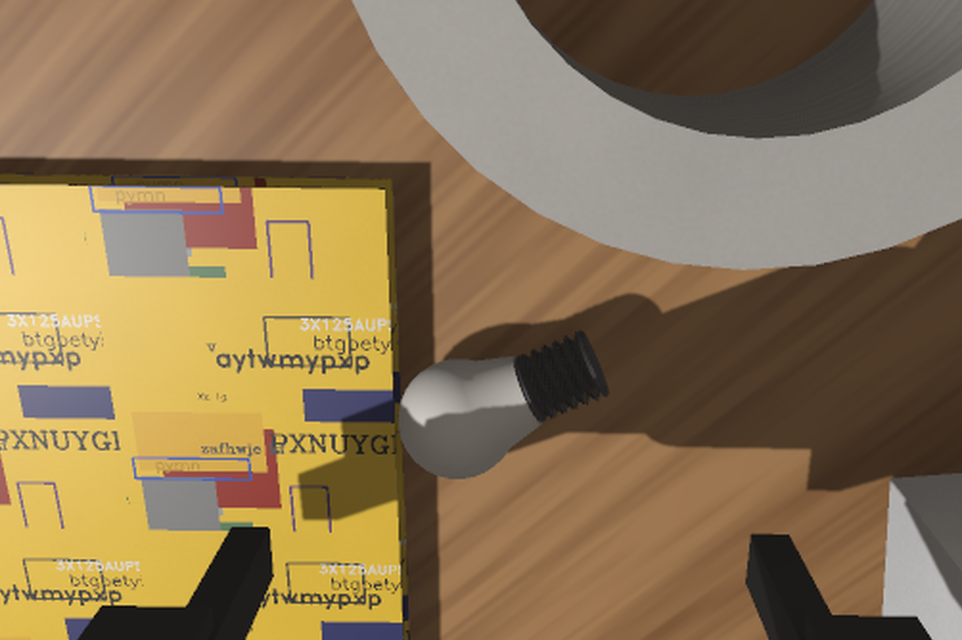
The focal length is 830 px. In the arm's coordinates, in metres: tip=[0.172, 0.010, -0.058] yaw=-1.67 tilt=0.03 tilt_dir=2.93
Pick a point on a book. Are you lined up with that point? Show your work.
Book: pixel (104, 451)
Where the gripper would land: (511, 489)
Error right in the image ≈ -0.081 m
Error up in the image ≈ 0.014 m
Image right, in the arm's axes = (cos(yaw), sin(yaw)) = (cos(-1.67), sin(-1.67)) = (-0.099, -0.995)
Image up, in the arm's axes = (-sin(yaw), cos(yaw)) = (0.995, -0.099)
Move = error right × image right + error up × image up = -0.081 × (-0.099, -0.995) + 0.014 × (0.995, -0.099) = (0.022, 0.079) m
New position = tip + move = (0.172, 0.010) + (0.022, 0.079) = (0.194, 0.089) m
Length of the move = √(0.022² + 0.079²) = 0.082 m
Lined up (within 0.02 m)? 0.082 ≥ 0.02, so no
